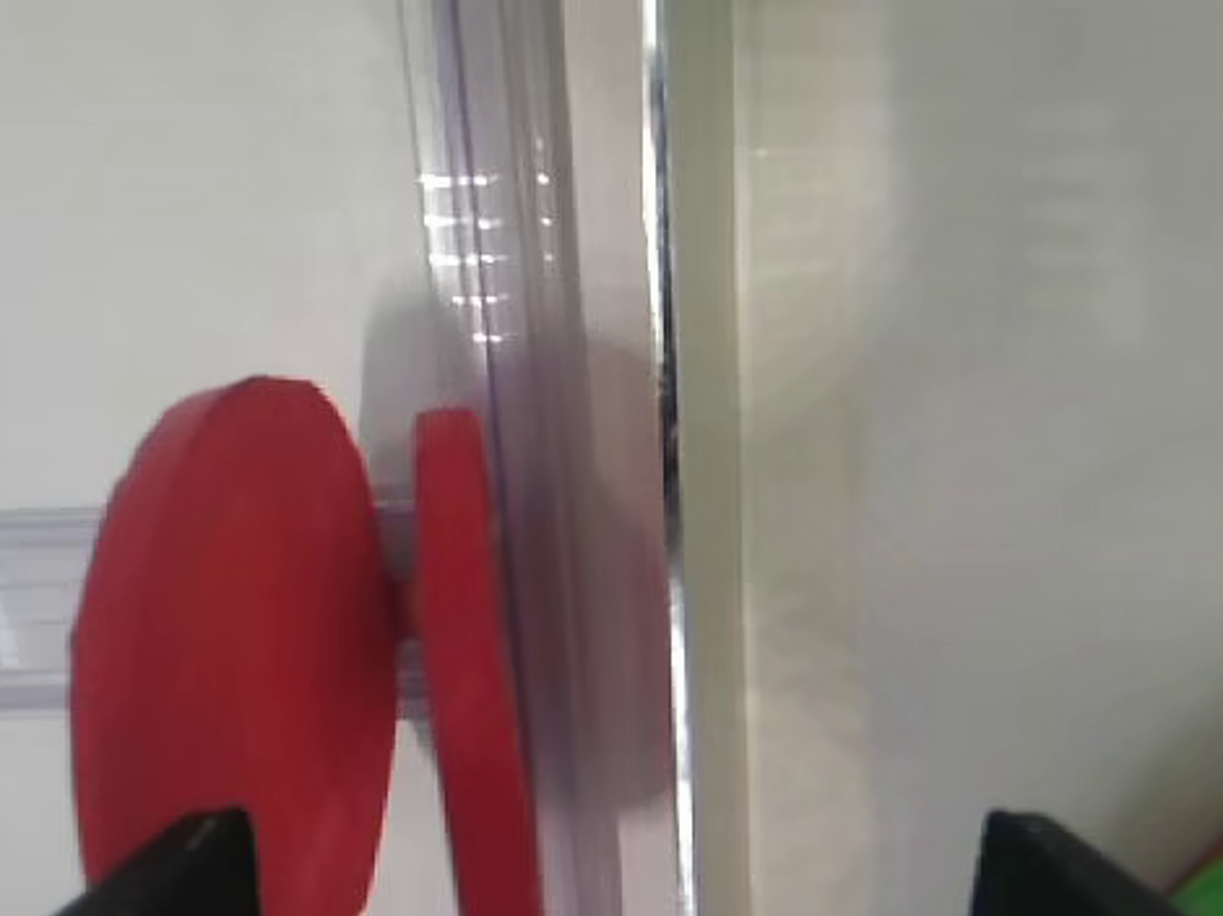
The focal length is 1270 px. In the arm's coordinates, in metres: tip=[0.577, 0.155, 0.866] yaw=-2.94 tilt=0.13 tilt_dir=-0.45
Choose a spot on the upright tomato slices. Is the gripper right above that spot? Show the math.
Upright tomato slices: pixel (238, 693)
Going straight down, the gripper lands at: (660, 588)
Error right in the picture ≈ -0.043 m
Error up in the picture ≈ 0.008 m (measured parallel to the ground, though from here the point appears below the landing spot)
Picture right, in the arm's axes = (cos(yaw), sin(yaw)) = (cos(-2.94), sin(-2.94)) = (-0.980, -0.200)
Picture up, in the arm's axes = (-sin(yaw), cos(yaw)) = (0.200, -0.980)
Move = error right × picture right + error up × picture up = -0.043 × (-0.980, -0.200) + 0.008 × (0.200, -0.980) = (0.044, 0.001) m
New position = tip + move = (0.577, 0.155) + (0.044, 0.001) = (0.621, 0.156) m
Distance to move = √(0.044² + 0.001²) = 0.044 m
Lined up (within 0.02 m)? 0.044 ≥ 0.02, so no
